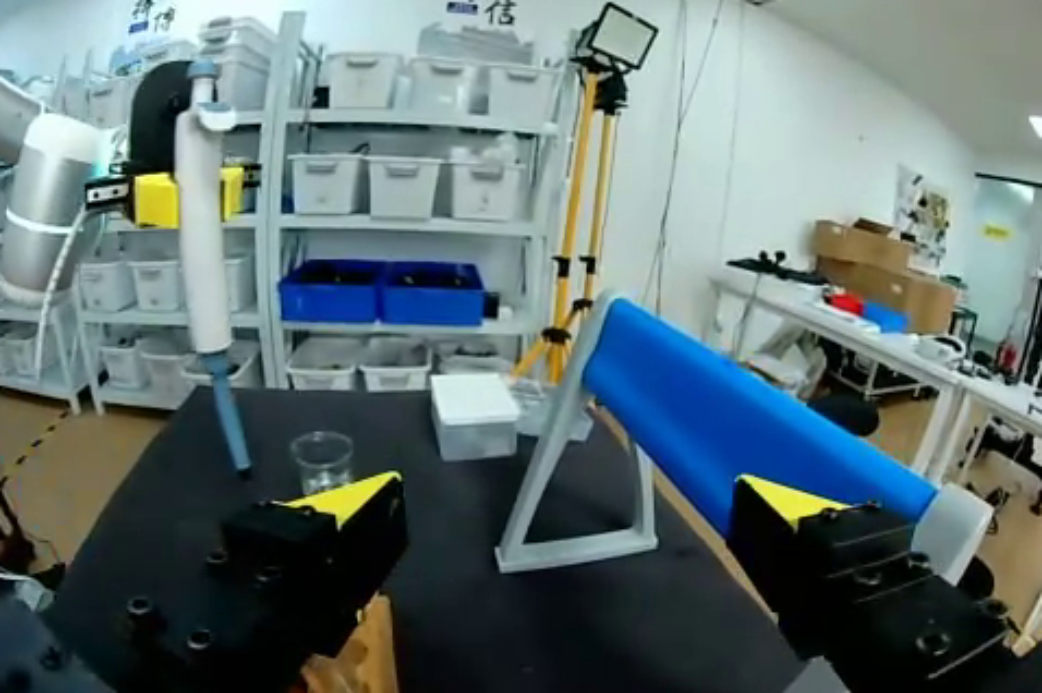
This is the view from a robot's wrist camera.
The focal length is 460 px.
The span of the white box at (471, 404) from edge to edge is 11cm.
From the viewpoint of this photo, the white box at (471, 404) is 58cm away.
